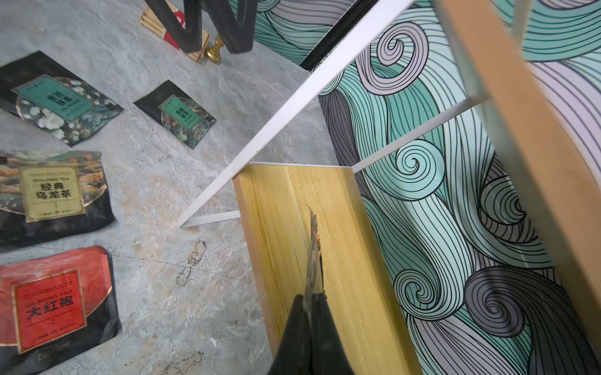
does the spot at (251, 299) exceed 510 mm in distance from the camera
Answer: No
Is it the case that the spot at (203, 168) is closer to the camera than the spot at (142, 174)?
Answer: No
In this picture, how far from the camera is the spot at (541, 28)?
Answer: 375 mm
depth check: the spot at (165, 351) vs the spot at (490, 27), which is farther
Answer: The spot at (165, 351)
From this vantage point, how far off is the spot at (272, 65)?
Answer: 539 mm
